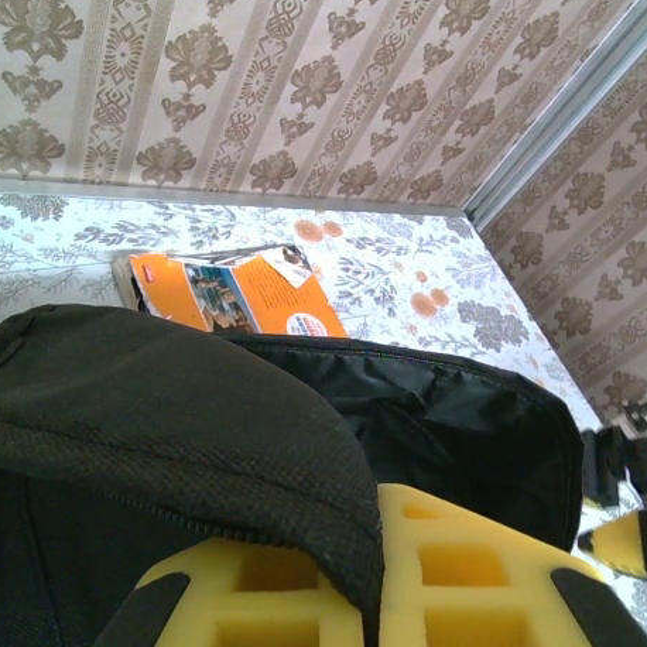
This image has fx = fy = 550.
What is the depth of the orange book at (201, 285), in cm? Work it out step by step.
Actual size: about 22.4 cm
Edge pixels: (117, 282), (323, 291)
Size in pixels = sqrt((323 - 117)^2 + (291 - 282)^2) = 206 px
Depth = focal length * actual size / size in pixels = 550 * 22.4 / 206 = 59.8 cm
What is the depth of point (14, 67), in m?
0.483
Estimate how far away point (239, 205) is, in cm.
69.7
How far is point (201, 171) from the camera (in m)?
0.672
